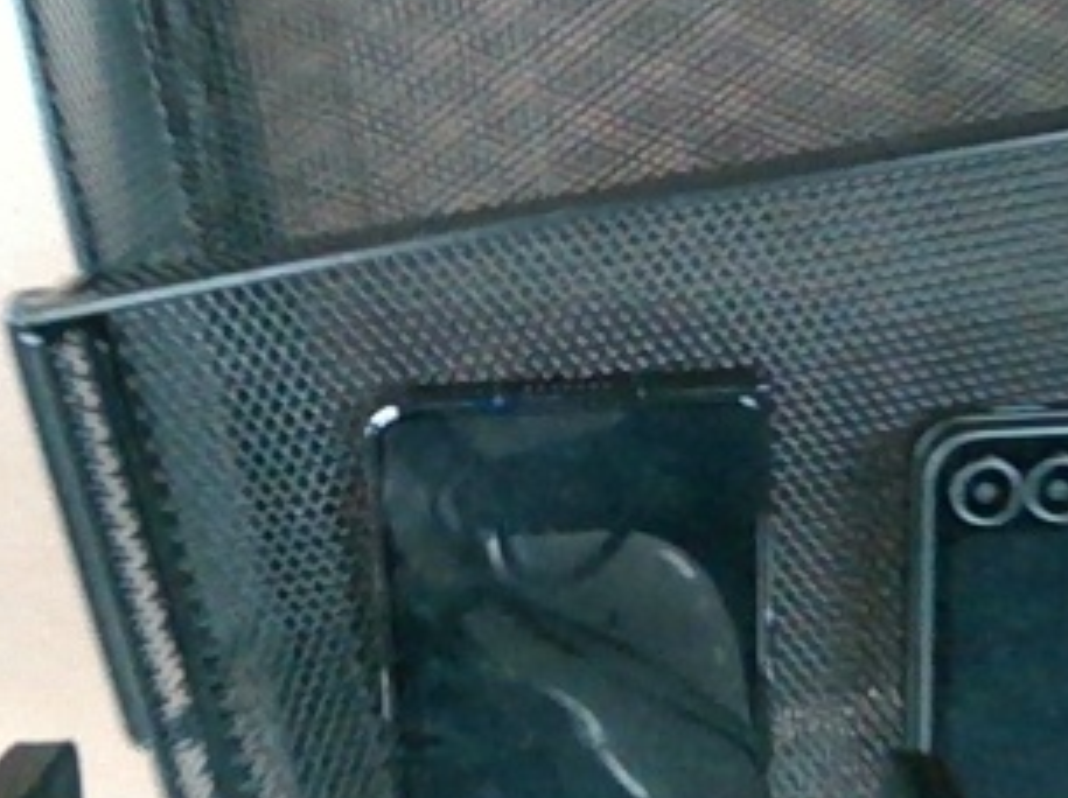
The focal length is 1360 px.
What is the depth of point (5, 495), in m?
0.377
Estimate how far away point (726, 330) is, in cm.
24.4
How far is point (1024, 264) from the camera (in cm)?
24.4
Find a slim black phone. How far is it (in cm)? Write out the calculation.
Location: (569, 530)
Edge pixels: (401, 769), (765, 745)
Span in pixels = √((765 − 401)² + (769 − 745)²) = 365 px
True span ≈ 6.7 cm
Distance = focal length × true span / span in pixels = 1360 × 6.7 / 365 = 25.0 cm
